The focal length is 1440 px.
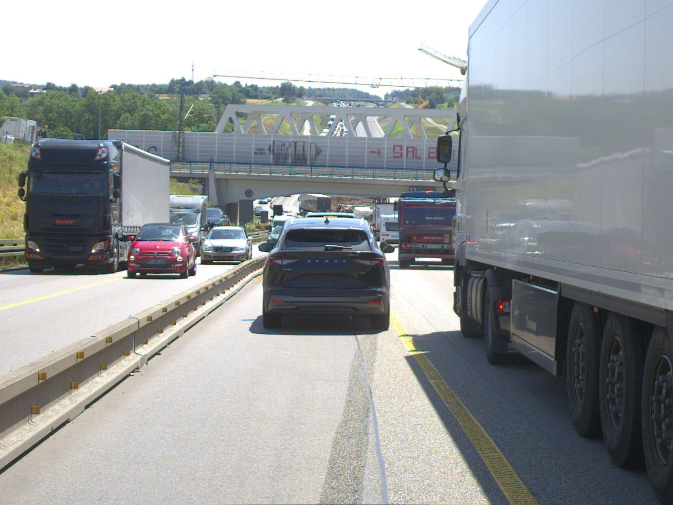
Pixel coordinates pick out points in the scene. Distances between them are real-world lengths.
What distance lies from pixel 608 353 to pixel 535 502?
85.5 inches

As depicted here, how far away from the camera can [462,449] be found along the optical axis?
9913 millimetres

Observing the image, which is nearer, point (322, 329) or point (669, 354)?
point (669, 354)

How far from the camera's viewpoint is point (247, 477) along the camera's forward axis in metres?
8.65

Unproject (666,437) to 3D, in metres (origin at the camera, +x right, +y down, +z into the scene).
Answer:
(1.85, 1.03, 8.09)

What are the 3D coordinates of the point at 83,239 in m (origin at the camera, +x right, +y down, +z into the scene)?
(-7.37, -0.38, 41.99)

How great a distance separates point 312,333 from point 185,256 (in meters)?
19.8

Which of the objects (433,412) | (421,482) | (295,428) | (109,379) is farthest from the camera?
(109,379)

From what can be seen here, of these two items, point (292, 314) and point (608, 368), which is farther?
point (292, 314)

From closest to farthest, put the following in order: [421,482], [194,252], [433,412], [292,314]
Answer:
[421,482], [433,412], [292,314], [194,252]

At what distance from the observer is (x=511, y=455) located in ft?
31.6

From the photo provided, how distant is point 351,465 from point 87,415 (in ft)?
8.96

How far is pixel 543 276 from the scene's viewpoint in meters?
12.2

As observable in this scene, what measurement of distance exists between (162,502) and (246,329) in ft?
39.2

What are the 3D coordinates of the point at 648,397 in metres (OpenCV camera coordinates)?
(1.87, 0.86, 8.67)

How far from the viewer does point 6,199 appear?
232ft

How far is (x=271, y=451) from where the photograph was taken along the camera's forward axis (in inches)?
380

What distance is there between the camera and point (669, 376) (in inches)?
317

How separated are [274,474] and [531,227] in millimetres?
4971

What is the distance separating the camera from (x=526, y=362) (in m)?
15.1

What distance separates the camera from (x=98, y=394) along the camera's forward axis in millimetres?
11729

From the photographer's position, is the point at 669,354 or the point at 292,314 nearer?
the point at 669,354

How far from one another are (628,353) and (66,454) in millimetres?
3712
